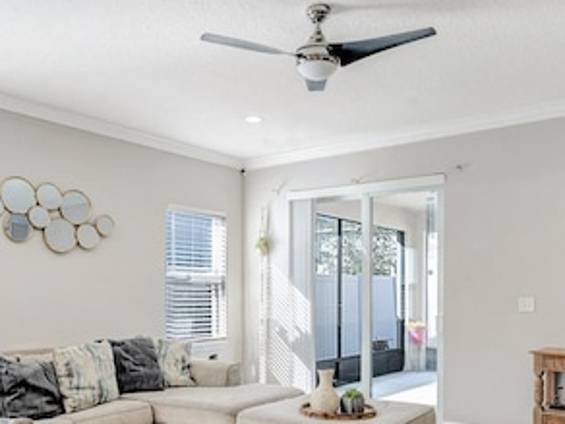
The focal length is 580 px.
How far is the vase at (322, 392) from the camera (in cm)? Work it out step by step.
Endpoints: (331, 368), (321, 415)
True span: about 32.0 cm
Span in pixels = sqrt((331 - 321)^2 + (415 - 368)^2) = 48 px
Distance from the camera = focal length * true span / span in pixels = 580 * 32.0 / 48 = 386.7 cm
